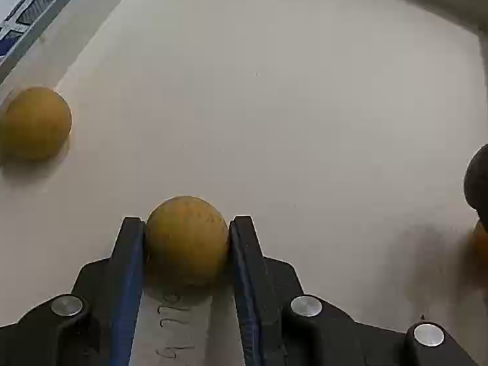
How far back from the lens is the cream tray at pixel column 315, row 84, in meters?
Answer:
0.169 m.
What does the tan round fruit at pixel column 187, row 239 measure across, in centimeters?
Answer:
2.3 cm.
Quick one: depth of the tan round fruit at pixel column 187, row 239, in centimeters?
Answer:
10.7 cm.
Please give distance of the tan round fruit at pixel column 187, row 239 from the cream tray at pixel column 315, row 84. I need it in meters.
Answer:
0.096 m.
